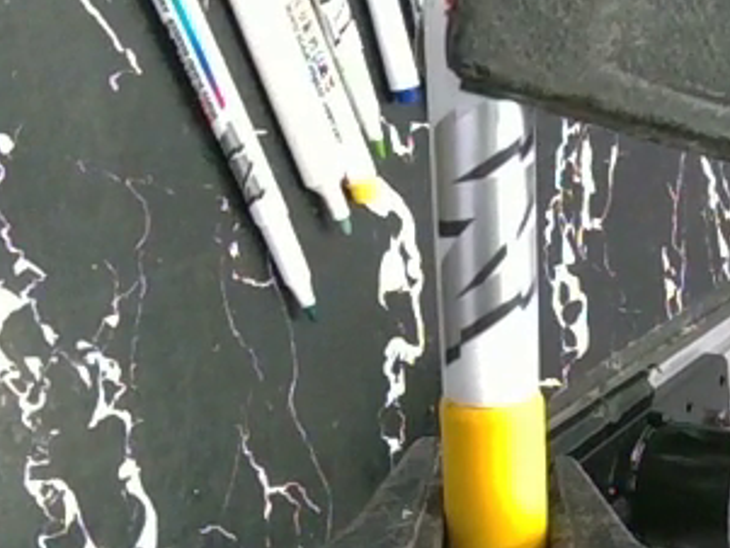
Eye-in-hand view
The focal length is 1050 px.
(1) With the spot at pixel 3,110 as zero, what's the depth of the spot at pixel 374,454? Tell me briefly.
Solution: 3.8 in, approximately.
(2) does the spot at pixel 575,52 exceed 8.5 in in distance from the camera
Return a boolean.
Solution: False
(3) Identify the one closer to the camera: the spot at pixel 491,243 or the spot at pixel 377,250. Tell me briefly.
Solution: The spot at pixel 491,243, it seems.
(4) How far from the spot at pixel 374,454 is the spot at pixel 3,110? Tell me briefly.
Solution: My estimate is 6.5 in.
(5) distance from camera to the spot at pixel 595,377? Tell me briefly.
Solution: 18.3 in.
(6) What's the camera's distance to the spot at pixel 675,316? Tell me briefly.
Solution: That's 20.5 in.
(7) How far apart, point to point, are the spot at pixel 675,316 and the spot at pixel 491,243? Tell me briefly.
Solution: Looks like 17.6 in.
